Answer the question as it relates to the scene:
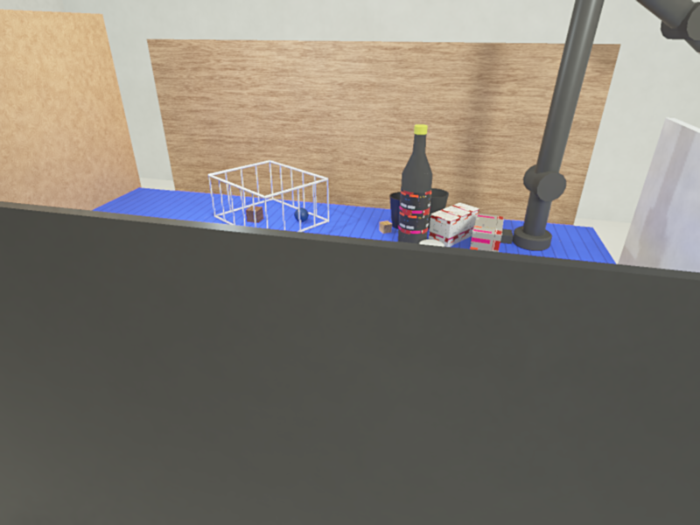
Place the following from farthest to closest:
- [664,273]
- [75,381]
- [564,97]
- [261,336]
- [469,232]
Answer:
[469,232]
[564,97]
[75,381]
[261,336]
[664,273]

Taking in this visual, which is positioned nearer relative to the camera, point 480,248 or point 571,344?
point 571,344

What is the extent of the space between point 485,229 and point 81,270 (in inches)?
32.83

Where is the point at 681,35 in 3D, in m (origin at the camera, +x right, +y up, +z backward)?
(0.708, 0.486, -0.940)

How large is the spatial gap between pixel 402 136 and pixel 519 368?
1.081m

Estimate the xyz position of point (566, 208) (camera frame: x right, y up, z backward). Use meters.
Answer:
(0.728, 0.181, -1.478)

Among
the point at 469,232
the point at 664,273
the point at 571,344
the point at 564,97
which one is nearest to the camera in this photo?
the point at 664,273

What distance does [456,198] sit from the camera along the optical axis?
1548mm

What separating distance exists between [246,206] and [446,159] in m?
0.687

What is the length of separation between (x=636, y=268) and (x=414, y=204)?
0.625 meters

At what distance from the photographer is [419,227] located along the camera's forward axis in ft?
3.636

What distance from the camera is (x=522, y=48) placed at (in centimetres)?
129.8

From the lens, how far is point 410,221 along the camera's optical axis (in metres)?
1.101

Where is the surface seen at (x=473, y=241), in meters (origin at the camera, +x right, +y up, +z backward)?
(0.298, 0.049, -1.058)

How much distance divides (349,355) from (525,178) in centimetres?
73.4

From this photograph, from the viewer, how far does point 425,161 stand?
104.9cm

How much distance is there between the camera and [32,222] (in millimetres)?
653

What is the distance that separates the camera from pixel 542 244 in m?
1.112

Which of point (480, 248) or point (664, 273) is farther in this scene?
point (480, 248)

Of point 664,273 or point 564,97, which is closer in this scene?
point 664,273

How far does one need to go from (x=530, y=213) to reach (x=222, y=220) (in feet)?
2.774

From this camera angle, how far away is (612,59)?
125.9 centimetres

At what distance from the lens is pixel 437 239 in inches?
45.38
